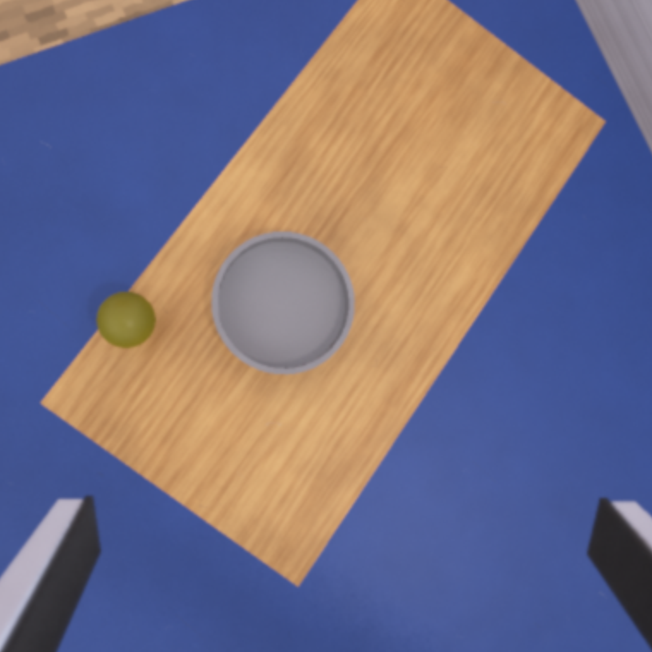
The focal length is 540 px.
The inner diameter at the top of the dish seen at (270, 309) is 10.4 cm.
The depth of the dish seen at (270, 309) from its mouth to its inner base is 1.3 cm.
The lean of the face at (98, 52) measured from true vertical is 90°.
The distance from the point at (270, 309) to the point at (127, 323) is 11.3 cm.
